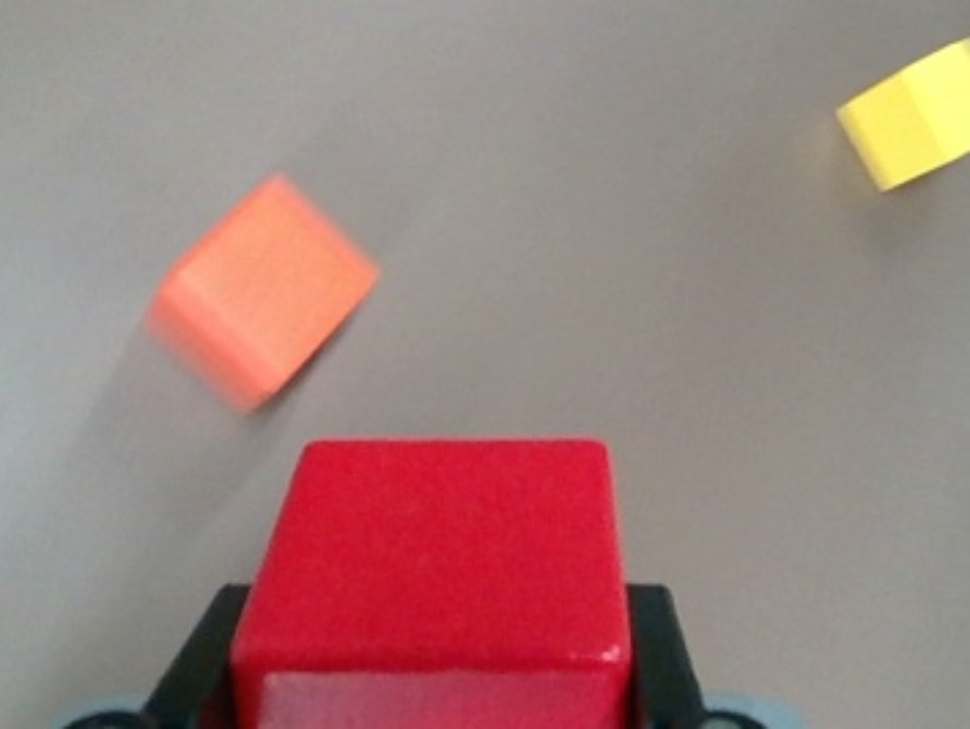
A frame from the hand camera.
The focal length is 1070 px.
From the camera's viewpoint, does the red block at (434, 645) sit closer or farther than the yellow cube at (941, 105)?
[A] closer
[B] farther
A
Left or right: which way does the yellow cube at (941, 105) travel to reach the red block at (434, 645) in this shot?
[A] right
[B] left
B
Would you say the orange block at (264, 289) is narrower than 3.8 centimeters?
[A] Yes
[B] No
B
Relative to the orange block at (264, 289), tell me if the yellow cube at (941, 105) is right or left in the image.
[A] left
[B] right
B
From what you can see on screen, is the orange block at (264, 289) up or down from the red block at (434, 645)?
[A] up
[B] down
A
